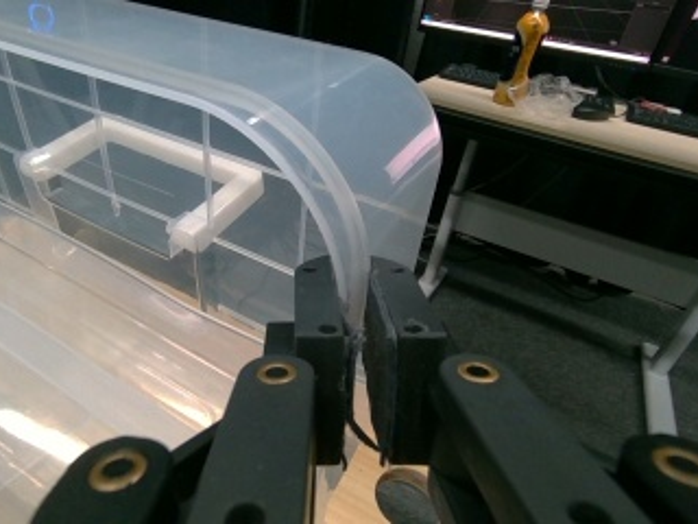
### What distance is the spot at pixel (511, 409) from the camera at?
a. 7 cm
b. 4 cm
a

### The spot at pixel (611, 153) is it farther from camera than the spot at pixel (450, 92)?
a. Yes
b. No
b

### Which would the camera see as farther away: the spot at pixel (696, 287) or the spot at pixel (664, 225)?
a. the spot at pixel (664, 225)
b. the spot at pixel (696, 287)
a

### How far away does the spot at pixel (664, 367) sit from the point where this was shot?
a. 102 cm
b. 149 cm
b

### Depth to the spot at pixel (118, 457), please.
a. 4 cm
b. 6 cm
b

